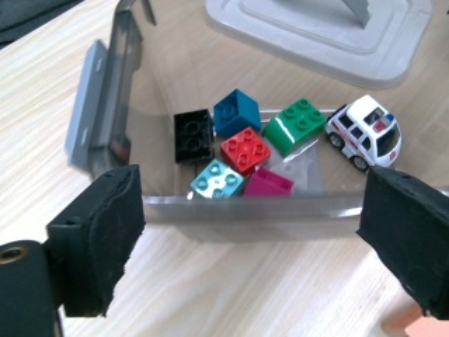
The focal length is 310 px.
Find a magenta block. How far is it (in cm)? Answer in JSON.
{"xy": [268, 184], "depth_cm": 23.2}
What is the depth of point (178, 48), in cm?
34.8
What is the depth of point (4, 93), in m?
0.322
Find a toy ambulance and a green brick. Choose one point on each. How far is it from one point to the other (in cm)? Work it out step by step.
Toy ambulance: at (361, 127), depth ≈ 24.5 cm
Green brick: at (296, 125), depth ≈ 26.6 cm
Gap across the image ≈ 4.8 cm
Depth gap = 26.6 - 24.5 = 2.1 cm
Total distance = √(gap across the image² + depth gap²) = √(4.8² + 2.1²) = 5.2 cm
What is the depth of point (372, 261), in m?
0.240
